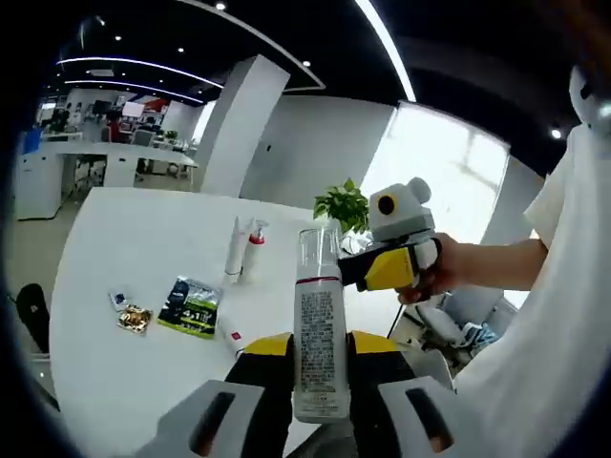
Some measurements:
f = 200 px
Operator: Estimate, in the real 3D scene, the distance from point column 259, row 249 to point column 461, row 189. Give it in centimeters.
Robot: 253.9
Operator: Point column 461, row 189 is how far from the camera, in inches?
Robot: 77.4
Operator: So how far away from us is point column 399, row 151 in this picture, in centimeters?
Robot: 234.4
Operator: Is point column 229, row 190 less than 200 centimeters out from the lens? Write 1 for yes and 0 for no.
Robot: 0
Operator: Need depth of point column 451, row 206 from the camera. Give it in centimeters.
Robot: 206.1
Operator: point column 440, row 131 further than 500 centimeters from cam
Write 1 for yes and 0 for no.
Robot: 0
